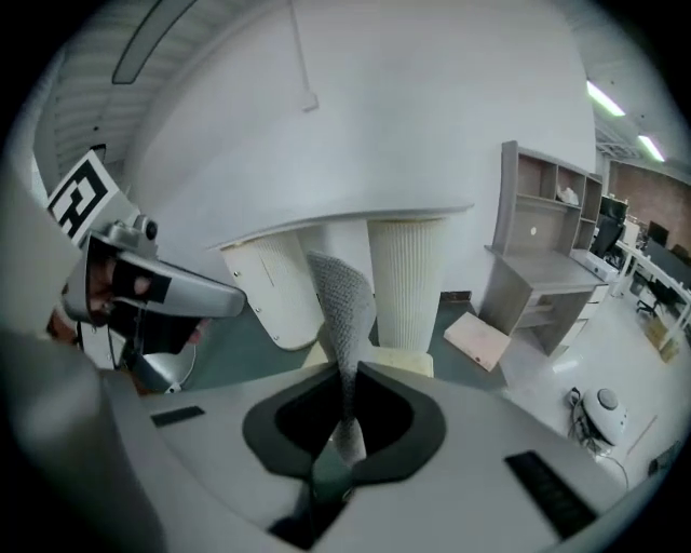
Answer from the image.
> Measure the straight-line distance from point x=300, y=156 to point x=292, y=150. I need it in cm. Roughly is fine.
About 7 centimeters.
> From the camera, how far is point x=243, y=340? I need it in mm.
1148 millimeters or so.
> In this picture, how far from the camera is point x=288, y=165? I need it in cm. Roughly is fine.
82 centimeters.
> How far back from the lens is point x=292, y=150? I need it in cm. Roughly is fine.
The camera is 77 centimeters from point x=292, y=150.
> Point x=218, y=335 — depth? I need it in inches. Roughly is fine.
Somewhere near 49 inches.
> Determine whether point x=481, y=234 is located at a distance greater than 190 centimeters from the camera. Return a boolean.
false
